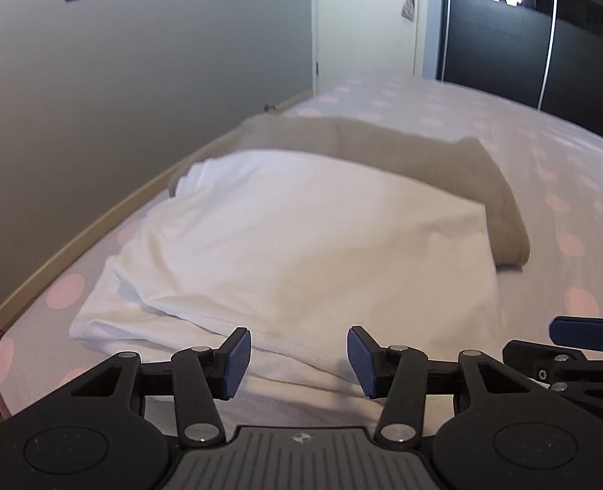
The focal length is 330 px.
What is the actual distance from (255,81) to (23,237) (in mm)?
1529

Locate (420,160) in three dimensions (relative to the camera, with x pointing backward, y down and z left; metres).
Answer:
(-0.477, -0.130, -0.183)

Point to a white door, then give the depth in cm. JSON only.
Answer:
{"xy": [362, 18], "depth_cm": 188.3}

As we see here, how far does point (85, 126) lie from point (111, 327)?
1.243 m

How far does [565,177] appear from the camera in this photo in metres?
0.649

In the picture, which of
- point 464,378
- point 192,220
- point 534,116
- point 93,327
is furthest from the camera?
point 534,116

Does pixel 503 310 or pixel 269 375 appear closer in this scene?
pixel 269 375

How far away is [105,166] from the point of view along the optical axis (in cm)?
121.7

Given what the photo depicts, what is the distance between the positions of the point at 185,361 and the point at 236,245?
17.4 cm

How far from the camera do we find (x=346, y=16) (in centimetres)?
191.6

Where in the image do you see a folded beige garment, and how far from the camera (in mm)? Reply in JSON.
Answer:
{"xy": [388, 153], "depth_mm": 494}

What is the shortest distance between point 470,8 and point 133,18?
1953 mm

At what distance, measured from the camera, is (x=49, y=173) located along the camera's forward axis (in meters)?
0.988

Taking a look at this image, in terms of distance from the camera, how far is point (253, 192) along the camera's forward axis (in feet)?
1.009

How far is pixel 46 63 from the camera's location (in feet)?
2.613

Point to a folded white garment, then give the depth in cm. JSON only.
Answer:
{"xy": [299, 252], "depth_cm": 25.1}

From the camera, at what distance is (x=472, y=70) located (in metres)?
1.805

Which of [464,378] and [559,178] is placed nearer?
[464,378]

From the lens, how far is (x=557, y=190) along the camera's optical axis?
1.956ft

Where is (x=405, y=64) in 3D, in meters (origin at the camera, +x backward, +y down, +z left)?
(-1.964, -1.236, -0.713)
